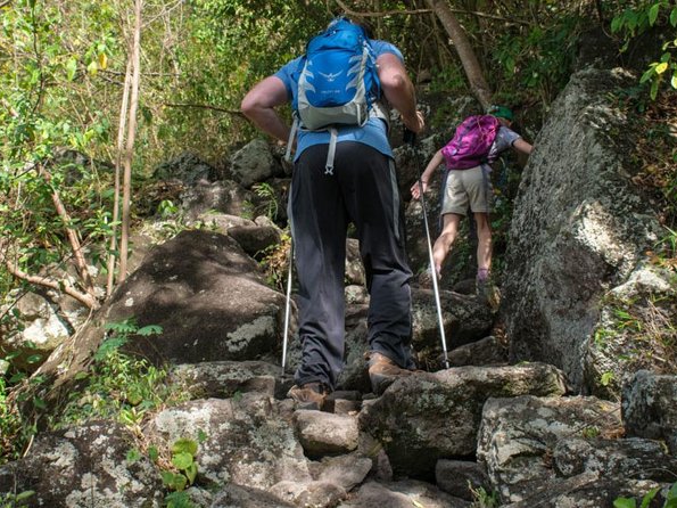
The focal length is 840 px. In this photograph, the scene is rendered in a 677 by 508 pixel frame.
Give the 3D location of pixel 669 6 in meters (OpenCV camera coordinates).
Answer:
(2.01, -1.50, 5.15)

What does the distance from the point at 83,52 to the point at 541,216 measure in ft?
13.0

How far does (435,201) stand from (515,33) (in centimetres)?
229

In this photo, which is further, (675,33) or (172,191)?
(172,191)

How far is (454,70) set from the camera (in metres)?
11.3

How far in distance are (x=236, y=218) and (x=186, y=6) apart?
19.4 feet

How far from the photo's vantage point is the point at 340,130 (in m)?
4.73

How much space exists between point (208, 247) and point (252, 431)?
3.59 metres

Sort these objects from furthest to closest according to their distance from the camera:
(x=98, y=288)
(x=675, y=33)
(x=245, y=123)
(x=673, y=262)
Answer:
1. (x=245, y=123)
2. (x=98, y=288)
3. (x=675, y=33)
4. (x=673, y=262)

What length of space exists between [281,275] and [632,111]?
12.8 feet

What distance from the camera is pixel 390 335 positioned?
4.71 metres

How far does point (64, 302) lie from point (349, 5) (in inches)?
254

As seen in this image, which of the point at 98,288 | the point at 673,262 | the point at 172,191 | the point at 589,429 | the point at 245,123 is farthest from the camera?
the point at 245,123

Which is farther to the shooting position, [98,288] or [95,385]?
[98,288]

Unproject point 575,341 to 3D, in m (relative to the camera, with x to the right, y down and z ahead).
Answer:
(1.48, 0.55, 5.31)

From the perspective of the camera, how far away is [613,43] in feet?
22.7

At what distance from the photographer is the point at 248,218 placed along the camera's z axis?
10.9 metres

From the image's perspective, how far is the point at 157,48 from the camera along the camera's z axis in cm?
1357

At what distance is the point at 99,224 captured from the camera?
21.2ft

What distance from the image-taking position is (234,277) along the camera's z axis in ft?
22.7

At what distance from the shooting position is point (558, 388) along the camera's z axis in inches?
174

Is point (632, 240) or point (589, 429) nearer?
point (589, 429)

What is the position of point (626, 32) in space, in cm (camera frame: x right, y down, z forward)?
(213, -164, 628)
